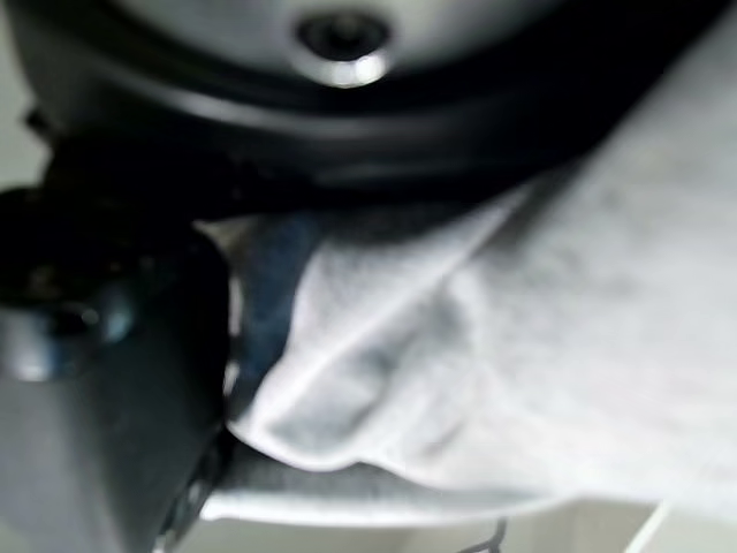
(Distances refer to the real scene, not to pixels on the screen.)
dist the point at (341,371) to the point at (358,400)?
0.8 cm
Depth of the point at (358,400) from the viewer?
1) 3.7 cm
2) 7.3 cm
2
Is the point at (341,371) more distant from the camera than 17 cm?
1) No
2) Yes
1
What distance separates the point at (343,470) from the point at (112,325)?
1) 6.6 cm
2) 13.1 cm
1
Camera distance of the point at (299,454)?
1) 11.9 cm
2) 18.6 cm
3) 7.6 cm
3
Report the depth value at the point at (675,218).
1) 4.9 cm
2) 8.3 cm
1
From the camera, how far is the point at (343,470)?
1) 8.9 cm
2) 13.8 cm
1
